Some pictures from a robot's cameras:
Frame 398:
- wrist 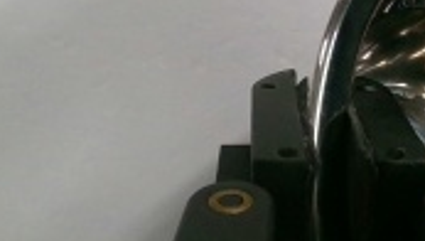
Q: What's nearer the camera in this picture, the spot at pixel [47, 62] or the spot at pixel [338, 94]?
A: the spot at pixel [338, 94]
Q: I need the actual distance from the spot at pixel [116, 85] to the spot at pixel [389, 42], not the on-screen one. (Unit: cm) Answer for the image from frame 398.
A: 8.5 centimeters
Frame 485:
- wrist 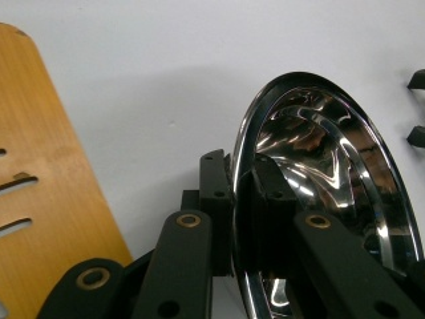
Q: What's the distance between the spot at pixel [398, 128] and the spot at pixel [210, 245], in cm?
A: 31.6 centimeters
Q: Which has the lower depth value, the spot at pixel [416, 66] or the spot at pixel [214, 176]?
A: the spot at pixel [214, 176]
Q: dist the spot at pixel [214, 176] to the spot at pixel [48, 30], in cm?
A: 11.9 centimeters
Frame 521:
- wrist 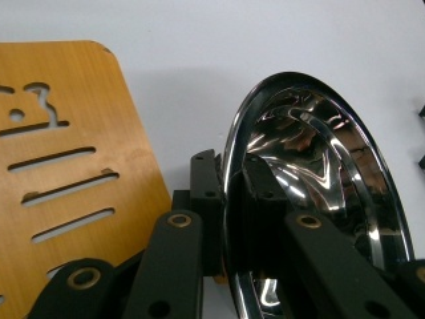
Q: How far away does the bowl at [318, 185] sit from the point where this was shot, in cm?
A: 18.4 centimeters
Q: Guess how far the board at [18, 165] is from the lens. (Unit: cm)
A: 11.7 centimeters
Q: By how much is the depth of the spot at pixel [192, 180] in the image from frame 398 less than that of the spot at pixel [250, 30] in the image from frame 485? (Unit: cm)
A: 6.2 centimeters
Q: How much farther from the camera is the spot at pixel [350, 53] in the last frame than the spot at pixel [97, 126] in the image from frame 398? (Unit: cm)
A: 16.5 centimeters
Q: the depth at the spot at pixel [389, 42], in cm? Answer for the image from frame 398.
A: 16.4 centimeters
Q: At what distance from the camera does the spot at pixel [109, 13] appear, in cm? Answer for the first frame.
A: 16.3 centimeters
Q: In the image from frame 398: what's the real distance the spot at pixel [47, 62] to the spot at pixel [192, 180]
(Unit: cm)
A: 5.3 centimeters
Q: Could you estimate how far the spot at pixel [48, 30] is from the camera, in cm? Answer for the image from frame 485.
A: 14.2 centimeters
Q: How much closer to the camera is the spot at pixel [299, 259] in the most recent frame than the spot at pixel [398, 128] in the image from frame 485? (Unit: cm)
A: 24.1 centimeters
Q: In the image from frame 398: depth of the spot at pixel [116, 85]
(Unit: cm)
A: 15.8 centimeters
